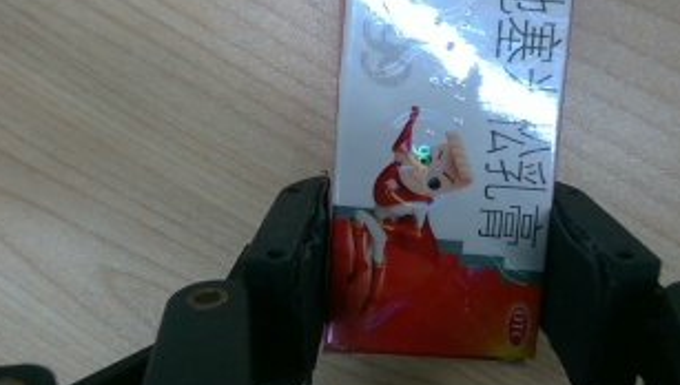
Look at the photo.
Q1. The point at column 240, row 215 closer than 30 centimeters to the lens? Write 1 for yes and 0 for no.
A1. 1

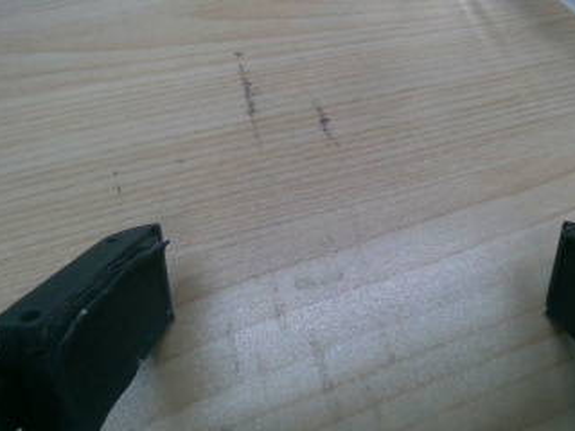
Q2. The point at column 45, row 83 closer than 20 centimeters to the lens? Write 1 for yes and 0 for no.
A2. 1

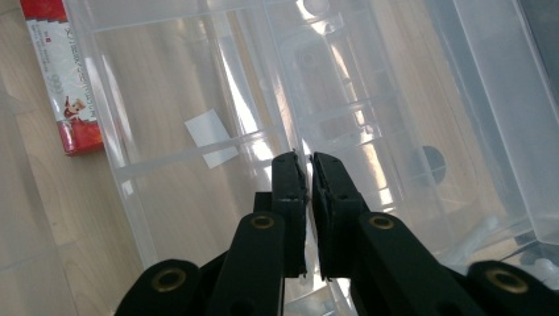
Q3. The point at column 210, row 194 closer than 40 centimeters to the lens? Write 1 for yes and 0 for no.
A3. 1

